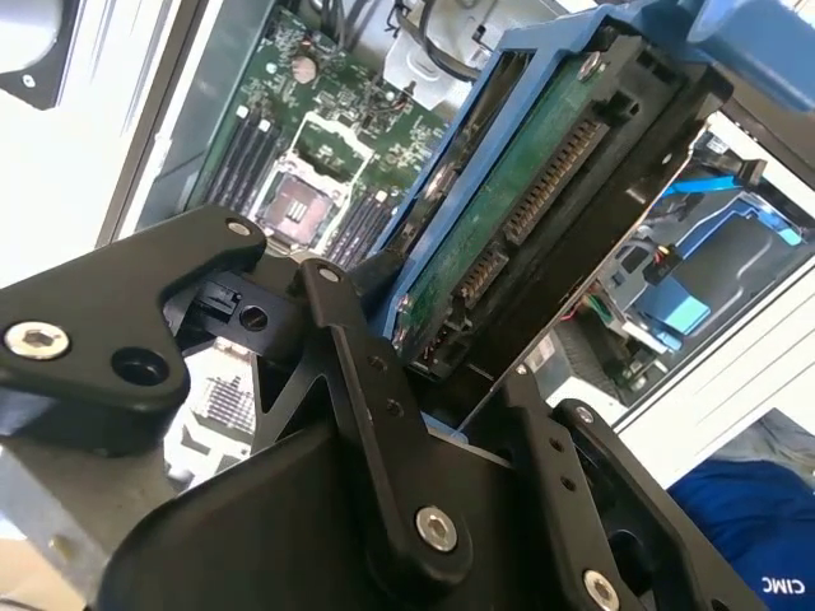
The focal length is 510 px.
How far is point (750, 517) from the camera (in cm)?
100.7
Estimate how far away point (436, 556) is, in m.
0.062
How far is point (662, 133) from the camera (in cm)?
9.3
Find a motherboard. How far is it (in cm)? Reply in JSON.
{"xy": [321, 145], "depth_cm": 45.9}
